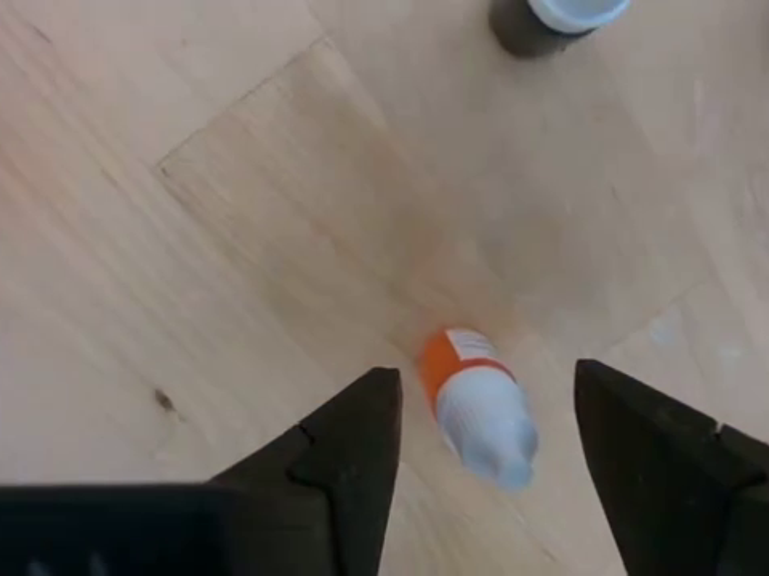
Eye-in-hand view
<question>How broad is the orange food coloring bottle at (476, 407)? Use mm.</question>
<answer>17 millimetres.</answer>
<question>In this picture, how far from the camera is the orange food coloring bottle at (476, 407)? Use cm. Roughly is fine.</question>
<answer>9 centimetres.</answer>
